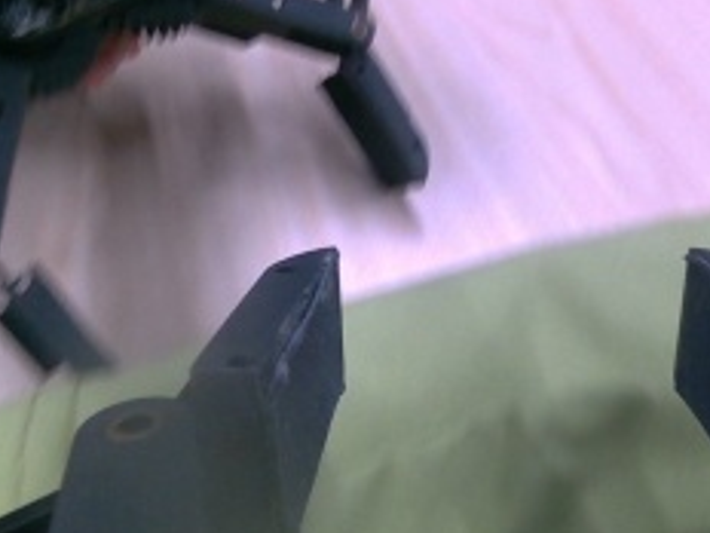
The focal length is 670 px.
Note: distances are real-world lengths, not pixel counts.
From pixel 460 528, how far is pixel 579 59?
0.177m

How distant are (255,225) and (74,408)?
7.8 centimetres

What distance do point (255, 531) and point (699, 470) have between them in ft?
0.362

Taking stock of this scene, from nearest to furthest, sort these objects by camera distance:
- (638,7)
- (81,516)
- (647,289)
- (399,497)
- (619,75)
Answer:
(81,516), (399,497), (647,289), (619,75), (638,7)

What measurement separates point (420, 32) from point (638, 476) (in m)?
0.183

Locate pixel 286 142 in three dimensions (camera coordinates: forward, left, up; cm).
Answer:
(22.7, 2.2, 4.1)

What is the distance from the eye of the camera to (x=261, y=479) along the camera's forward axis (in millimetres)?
72

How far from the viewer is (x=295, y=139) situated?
0.748ft

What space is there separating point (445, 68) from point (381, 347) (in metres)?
0.120

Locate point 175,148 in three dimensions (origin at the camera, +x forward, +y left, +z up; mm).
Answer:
(230, 58, 39)

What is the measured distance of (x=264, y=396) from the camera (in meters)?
0.069

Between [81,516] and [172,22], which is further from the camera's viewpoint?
[172,22]

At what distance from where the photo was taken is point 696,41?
0.242 meters

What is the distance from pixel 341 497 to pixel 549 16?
0.202 m

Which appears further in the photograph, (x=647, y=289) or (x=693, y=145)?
(x=693, y=145)

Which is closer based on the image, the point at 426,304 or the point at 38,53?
the point at 38,53

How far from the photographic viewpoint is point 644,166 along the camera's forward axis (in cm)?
20.9

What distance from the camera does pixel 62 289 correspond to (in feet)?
0.661

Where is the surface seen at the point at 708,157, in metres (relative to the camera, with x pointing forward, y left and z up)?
(0.208, -0.119, 0.037)

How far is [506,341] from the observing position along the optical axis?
0.169 meters

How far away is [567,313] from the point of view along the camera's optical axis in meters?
0.171

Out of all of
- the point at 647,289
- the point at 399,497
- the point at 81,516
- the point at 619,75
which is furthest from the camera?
the point at 619,75

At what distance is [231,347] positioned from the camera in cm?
7.4
